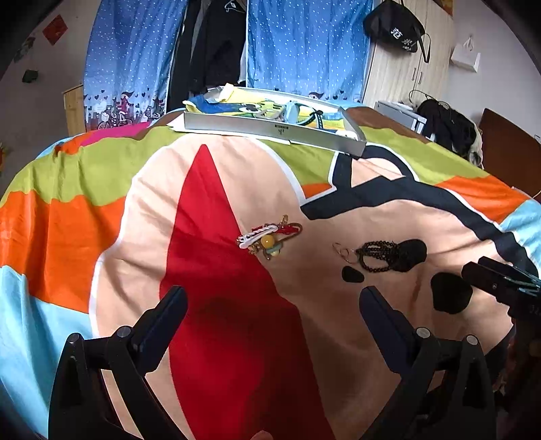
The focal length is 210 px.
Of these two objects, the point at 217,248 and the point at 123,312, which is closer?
the point at 123,312

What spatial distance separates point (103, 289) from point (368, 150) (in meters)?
0.525

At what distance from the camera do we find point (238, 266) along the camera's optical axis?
234 mm

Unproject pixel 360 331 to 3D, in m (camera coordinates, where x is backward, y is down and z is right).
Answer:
(-0.163, 0.096, 0.082)

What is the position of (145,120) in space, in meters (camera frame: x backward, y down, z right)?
(-0.846, -0.573, -0.674)

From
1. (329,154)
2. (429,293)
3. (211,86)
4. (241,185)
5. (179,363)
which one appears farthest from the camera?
(211,86)

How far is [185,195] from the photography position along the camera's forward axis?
285 millimetres

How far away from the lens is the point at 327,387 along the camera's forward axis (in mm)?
128

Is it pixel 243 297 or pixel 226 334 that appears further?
pixel 243 297

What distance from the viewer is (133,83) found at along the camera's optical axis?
72.2 centimetres

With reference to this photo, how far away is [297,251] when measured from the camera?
262 mm

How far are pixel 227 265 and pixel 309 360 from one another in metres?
0.138

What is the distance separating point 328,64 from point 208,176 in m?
0.994

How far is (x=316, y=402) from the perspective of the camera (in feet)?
0.387

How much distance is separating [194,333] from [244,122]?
0.324m

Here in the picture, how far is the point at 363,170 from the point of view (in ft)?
1.126

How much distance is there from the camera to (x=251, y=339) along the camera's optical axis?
0.153 meters

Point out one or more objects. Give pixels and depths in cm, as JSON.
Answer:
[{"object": "tray", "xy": [271, 130], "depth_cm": 33.7}, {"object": "bedspread", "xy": [210, 189], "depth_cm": 30.0}]
